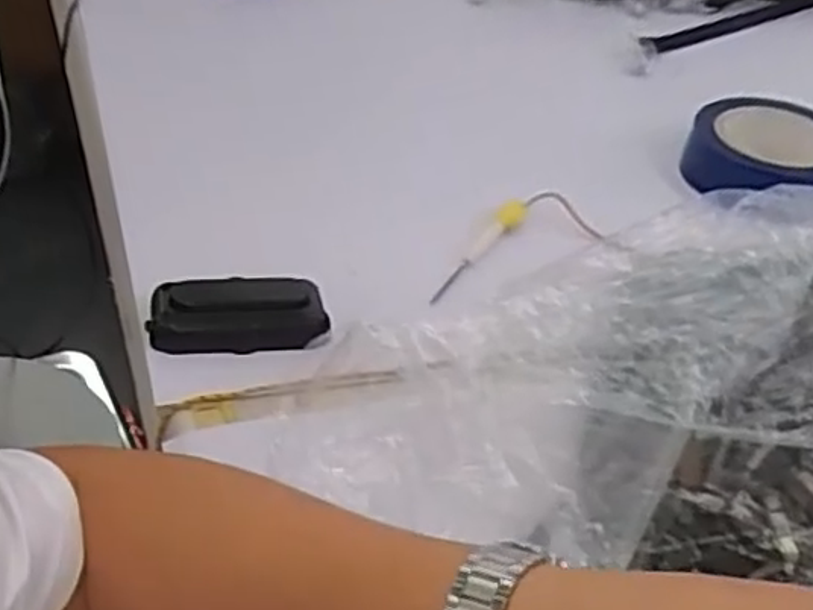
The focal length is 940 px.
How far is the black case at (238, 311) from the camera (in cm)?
57.2
